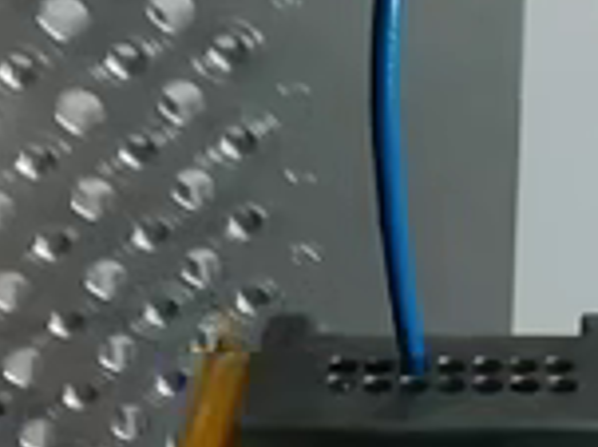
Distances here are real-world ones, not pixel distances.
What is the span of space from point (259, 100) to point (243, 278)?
43 millimetres

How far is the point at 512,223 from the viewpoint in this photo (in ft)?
0.886

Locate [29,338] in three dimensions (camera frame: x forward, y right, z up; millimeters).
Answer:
(269, -58, -25)

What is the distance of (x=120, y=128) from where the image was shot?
0.247m

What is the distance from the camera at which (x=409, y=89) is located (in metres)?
0.251

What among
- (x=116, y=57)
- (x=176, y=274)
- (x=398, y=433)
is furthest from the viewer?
(x=176, y=274)

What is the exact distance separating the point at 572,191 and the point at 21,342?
2.686 ft

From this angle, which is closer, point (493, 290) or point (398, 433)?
point (398, 433)

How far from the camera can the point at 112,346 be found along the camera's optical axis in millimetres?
273

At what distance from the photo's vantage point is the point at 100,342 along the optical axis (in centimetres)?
27.2

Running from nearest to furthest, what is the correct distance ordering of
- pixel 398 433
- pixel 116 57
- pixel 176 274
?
1. pixel 398 433
2. pixel 116 57
3. pixel 176 274

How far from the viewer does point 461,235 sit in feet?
0.886

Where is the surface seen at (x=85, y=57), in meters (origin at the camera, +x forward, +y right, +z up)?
(0.239, -0.041, 0.032)

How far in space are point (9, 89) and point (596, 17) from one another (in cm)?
77.1

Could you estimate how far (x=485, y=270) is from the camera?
0.904ft

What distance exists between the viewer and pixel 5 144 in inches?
9.68

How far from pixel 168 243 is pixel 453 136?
0.216ft

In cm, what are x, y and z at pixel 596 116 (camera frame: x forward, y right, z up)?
(99.1, 25.1, 9.1)

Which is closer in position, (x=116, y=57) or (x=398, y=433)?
(x=398, y=433)

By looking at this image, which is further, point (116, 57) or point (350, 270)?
point (350, 270)

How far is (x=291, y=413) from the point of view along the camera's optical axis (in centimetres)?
11.1

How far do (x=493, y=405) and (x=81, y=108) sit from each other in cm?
15.3
